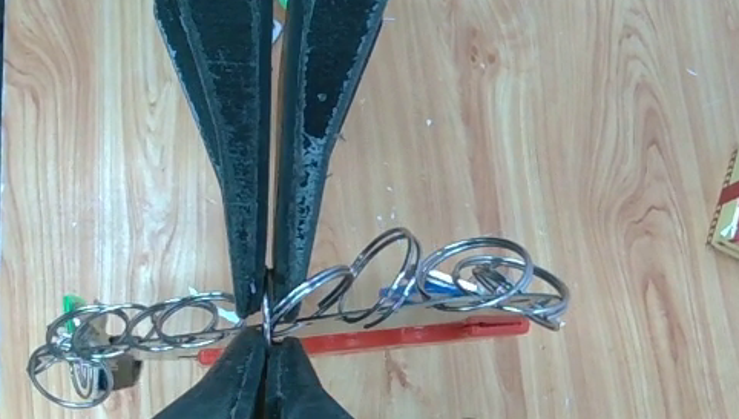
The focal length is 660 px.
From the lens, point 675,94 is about 0.43 m away.
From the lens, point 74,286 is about 0.32 m away.
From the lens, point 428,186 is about 0.38 m away.
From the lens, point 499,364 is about 0.36 m away.
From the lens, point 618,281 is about 0.39 m away.
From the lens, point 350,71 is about 0.11 m away.
